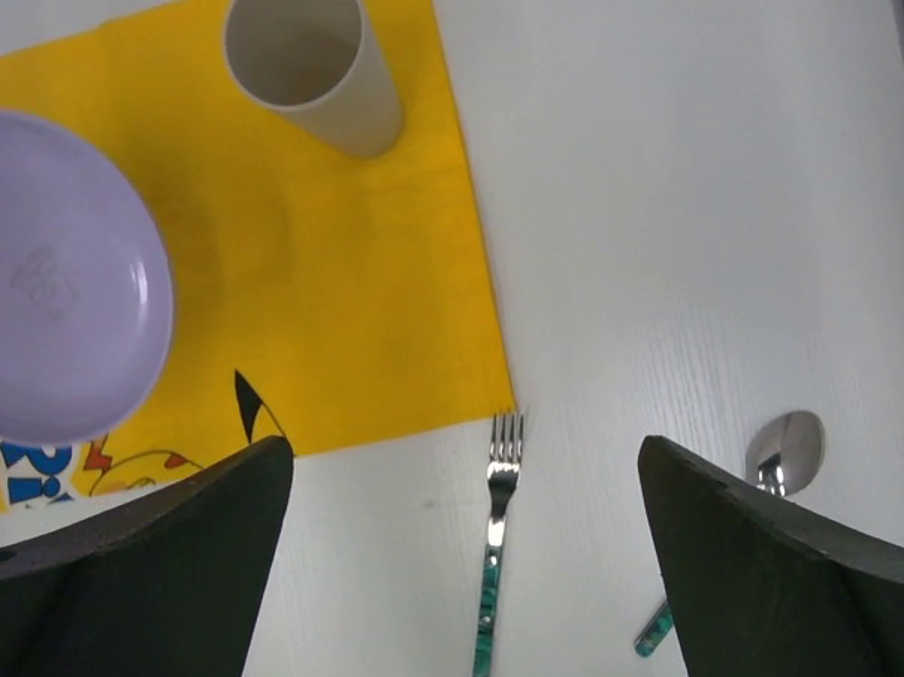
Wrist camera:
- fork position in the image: <498, 561>
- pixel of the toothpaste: Not found
